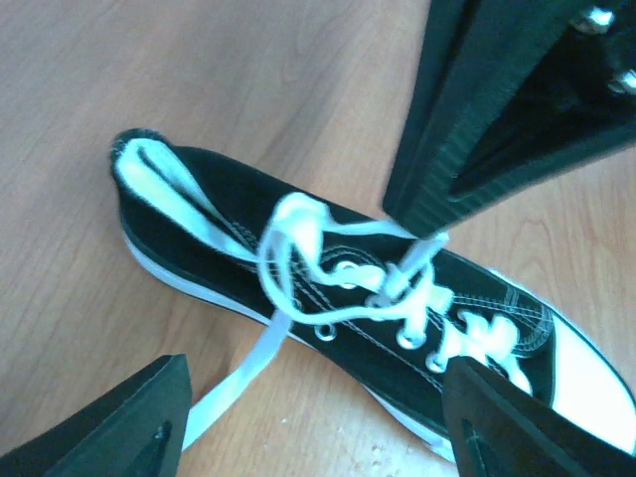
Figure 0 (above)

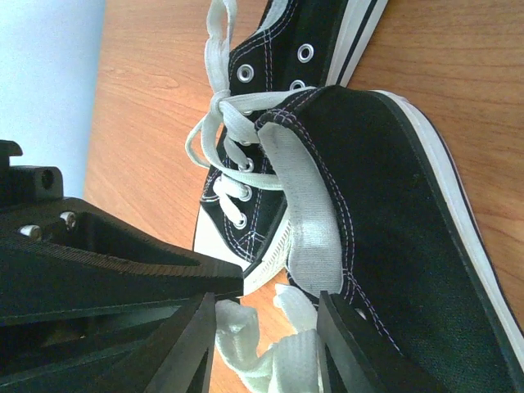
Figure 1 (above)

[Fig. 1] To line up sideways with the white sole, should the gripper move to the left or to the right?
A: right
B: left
A
